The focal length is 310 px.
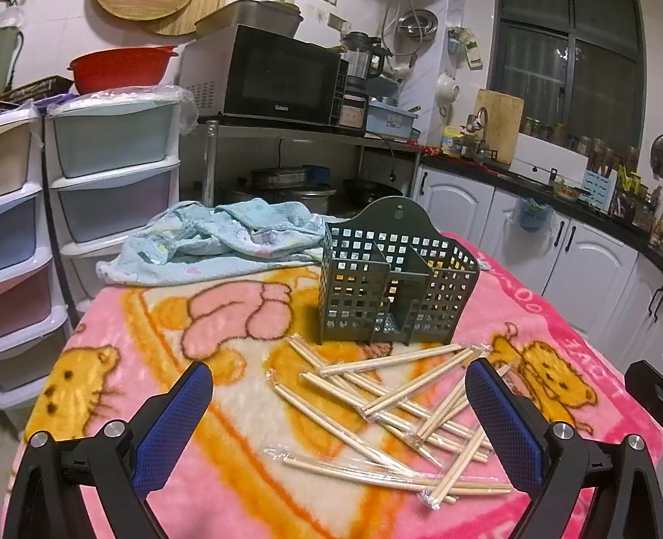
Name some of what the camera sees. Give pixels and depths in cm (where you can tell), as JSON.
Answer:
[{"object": "green basket", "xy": [392, 289]}, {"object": "pink blanket", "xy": [254, 524], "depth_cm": 15.4}]

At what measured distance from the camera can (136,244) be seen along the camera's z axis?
45.2cm

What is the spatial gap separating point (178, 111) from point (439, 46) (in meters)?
1.673

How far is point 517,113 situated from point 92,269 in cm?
224.0

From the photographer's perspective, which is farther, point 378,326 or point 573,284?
point 573,284

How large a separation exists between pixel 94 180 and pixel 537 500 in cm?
76.6

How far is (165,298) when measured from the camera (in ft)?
1.233

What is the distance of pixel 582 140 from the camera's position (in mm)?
1342

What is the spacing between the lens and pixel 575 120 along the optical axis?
1.361m

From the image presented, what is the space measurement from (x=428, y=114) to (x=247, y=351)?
1849 mm

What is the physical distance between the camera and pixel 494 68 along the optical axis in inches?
62.54

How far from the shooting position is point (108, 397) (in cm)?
21.8

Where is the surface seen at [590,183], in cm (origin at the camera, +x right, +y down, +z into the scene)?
(156.4, -54.3, 133.4)

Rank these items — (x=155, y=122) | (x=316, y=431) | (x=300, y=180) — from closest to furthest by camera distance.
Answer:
(x=316, y=431) → (x=155, y=122) → (x=300, y=180)

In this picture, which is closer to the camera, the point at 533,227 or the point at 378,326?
the point at 378,326

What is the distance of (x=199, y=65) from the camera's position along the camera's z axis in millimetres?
703

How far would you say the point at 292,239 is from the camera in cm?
51.9

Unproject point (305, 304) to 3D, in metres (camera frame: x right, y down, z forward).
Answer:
(-0.035, 0.047, 0.416)
